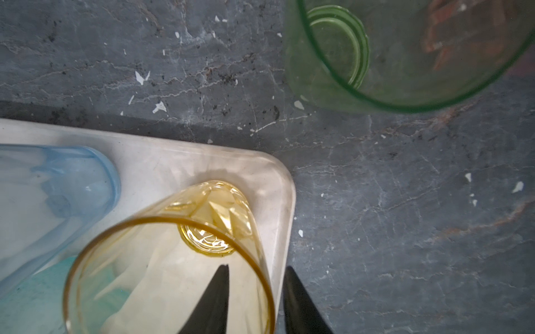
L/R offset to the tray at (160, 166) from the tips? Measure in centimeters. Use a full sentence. I need to move sideways to line up with the tray, and the move is 8.1 cm left.
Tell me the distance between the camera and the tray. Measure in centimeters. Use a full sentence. From the look of it, the tray is 15.5 cm from the camera.
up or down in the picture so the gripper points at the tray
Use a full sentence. Going by the hand-eye camera, the hand must shift toward the tray up.
